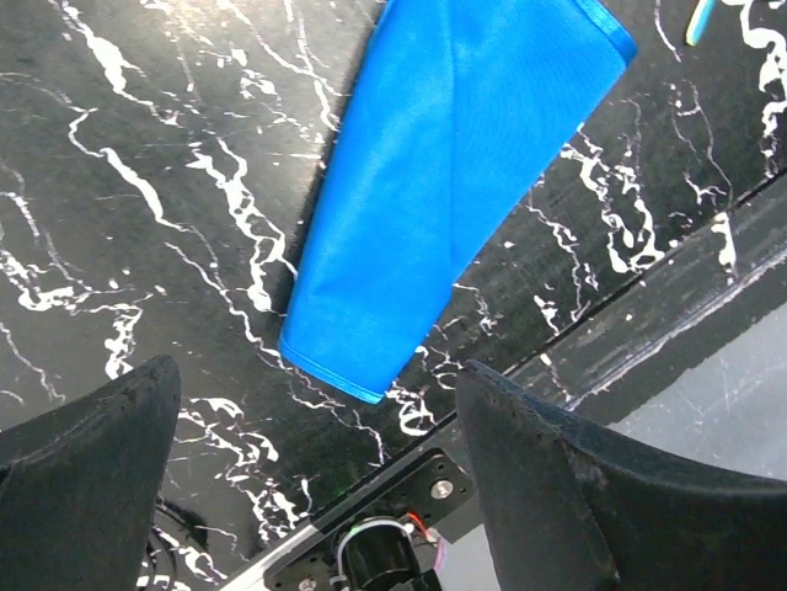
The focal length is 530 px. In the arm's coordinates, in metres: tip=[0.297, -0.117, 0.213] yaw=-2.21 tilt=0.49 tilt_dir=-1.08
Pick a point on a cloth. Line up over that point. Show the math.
Cloth: pixel (487, 74)
Going straight down, the gripper lands at: (246, 195)
Gap right in the picture ≈ 0.131 m
Gap up in the picture ≈ 0.069 m
Picture right, in the arm's axes = (cos(yaw), sin(yaw)) = (cos(-2.21), sin(-2.21)) = (-0.597, -0.803)
Picture up, in the arm's axes = (-sin(yaw), cos(yaw)) = (0.803, -0.597)
Move = gap right × picture right + gap up × picture up = 0.131 × (-0.597, -0.803) + 0.069 × (0.803, -0.597) = (-0.023, -0.146) m
Target = tip + move = (0.297, -0.117) + (-0.023, -0.146) = (0.274, -0.263) m
Distance to move = √((-0.023)² + (-0.146)²) = 0.148 m
Lined up to begin with (within 0.02 m)? 0.148 ≥ 0.02, so no
